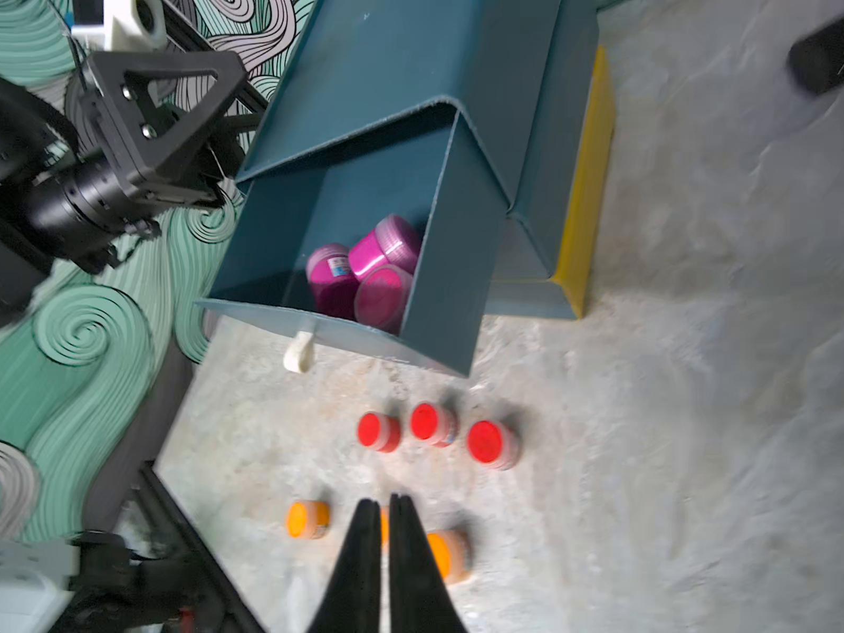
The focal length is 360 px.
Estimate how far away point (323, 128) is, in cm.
19.7
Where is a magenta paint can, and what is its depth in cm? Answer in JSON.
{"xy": [384, 293], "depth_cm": 17.1}
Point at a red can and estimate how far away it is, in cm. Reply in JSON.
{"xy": [376, 427], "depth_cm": 33.4}
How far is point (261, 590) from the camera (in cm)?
39.8
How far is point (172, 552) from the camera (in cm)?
51.4
